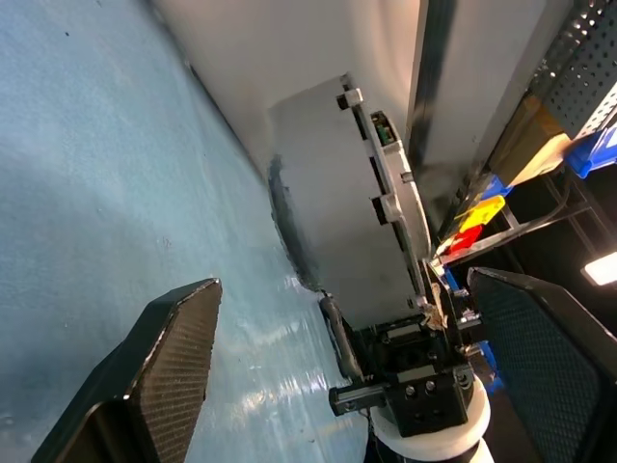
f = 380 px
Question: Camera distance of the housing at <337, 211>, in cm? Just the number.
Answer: 10.0

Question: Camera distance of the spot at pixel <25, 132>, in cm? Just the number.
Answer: 15.9

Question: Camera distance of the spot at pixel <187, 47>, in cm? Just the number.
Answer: 52.8

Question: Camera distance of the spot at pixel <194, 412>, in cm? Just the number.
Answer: 8.6

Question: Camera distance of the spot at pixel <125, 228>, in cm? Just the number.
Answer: 21.0

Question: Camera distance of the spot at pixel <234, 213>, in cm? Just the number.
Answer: 47.1

